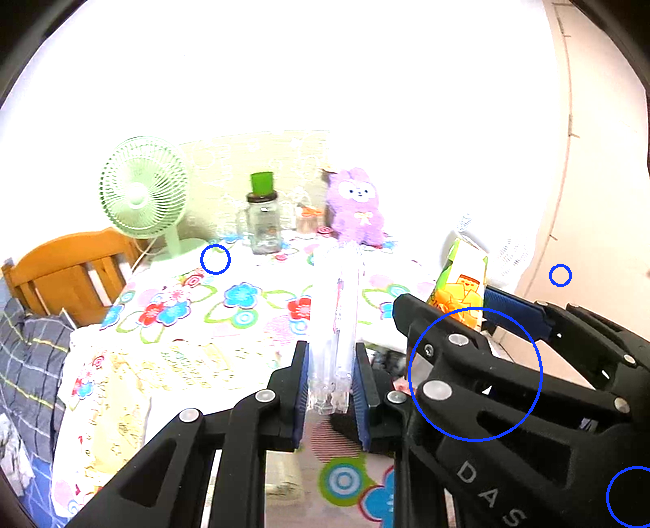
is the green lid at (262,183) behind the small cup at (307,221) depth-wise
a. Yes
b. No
b
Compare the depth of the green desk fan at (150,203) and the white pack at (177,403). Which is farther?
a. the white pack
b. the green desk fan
b
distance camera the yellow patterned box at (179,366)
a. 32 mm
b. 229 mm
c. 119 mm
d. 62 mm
b
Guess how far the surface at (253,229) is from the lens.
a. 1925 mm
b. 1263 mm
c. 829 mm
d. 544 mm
d
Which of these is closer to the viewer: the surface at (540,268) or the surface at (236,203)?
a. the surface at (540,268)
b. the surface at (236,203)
b
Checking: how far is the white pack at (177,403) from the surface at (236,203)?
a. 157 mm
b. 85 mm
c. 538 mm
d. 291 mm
c
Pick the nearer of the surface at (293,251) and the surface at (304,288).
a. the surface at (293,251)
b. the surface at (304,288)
b
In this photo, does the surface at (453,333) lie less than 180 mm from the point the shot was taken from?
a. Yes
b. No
a
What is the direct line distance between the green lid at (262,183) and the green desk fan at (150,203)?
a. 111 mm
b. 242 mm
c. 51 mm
b
